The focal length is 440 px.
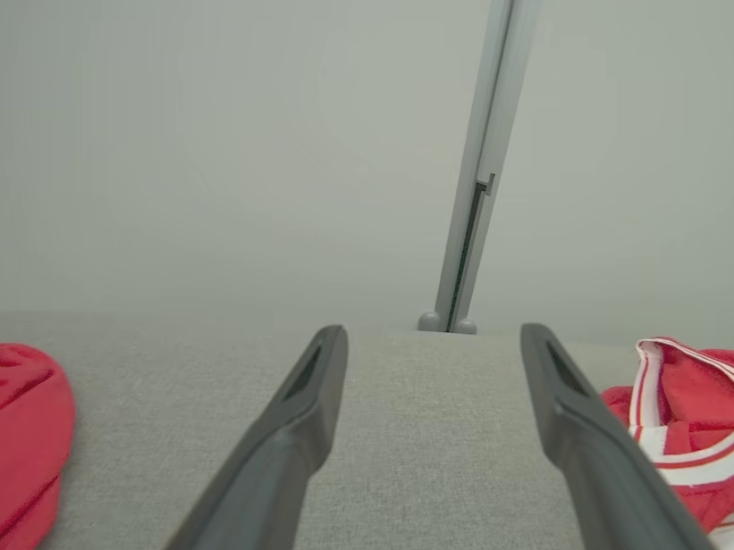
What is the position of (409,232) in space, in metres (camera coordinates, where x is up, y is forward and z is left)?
(0.070, 0.729, -0.070)

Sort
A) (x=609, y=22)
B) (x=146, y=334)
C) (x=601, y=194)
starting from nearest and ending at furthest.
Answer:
(x=146, y=334) → (x=609, y=22) → (x=601, y=194)

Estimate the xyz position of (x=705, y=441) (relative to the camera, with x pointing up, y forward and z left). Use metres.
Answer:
(-0.099, 0.221, -0.200)

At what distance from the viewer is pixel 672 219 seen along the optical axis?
690mm

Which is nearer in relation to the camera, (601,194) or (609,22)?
(609,22)

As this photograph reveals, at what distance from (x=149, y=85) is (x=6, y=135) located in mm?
210

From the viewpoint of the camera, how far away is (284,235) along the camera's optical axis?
0.728 m

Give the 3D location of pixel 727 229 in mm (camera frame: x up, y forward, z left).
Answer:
(87, 691, -647)

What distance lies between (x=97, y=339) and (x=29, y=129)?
1.443ft

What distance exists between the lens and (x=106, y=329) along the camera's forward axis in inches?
16.38

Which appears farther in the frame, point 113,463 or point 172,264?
point 172,264

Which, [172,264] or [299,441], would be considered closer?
[299,441]

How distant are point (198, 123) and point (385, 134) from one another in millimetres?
261

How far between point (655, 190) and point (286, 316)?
0.665 metres

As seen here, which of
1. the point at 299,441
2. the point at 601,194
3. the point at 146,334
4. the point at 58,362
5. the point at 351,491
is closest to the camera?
the point at 299,441

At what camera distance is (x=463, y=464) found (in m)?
0.270

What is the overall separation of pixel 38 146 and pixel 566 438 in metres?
0.803

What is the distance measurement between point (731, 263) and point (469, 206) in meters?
0.520

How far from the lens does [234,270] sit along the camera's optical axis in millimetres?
749

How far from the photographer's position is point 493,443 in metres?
0.291

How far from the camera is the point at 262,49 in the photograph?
635mm

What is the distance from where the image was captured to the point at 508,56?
2.045ft

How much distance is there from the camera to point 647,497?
5.4 centimetres
